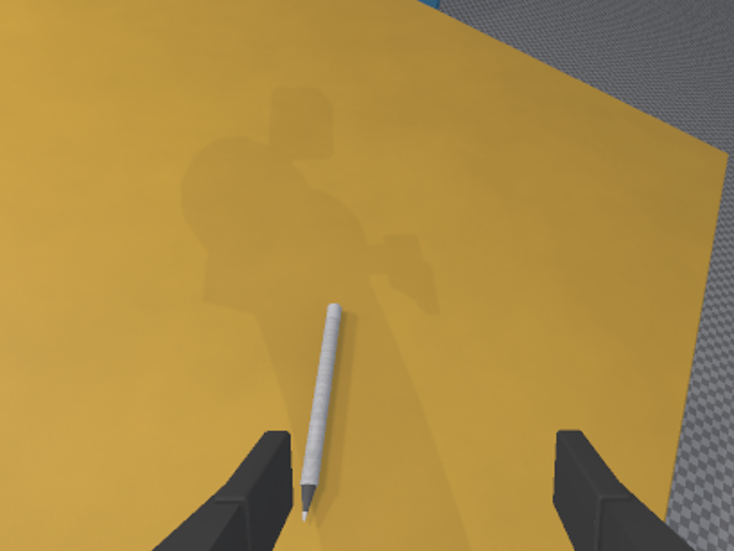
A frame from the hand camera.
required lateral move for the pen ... left
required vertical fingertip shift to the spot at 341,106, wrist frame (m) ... 0.146 up
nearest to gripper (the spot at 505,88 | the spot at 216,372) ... spot at 216,372
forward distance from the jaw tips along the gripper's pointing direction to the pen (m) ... 0.087
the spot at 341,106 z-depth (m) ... 0.341
